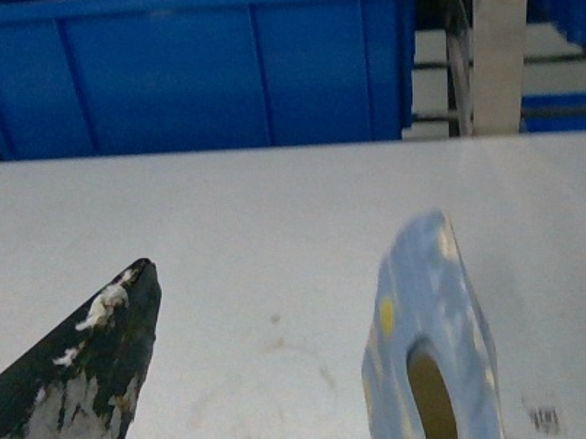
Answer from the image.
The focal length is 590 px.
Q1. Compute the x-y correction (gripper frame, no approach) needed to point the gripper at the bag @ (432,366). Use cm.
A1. right 1.5 cm / down 7.3 cm

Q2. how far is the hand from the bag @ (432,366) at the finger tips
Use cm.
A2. roughly 8.3 cm

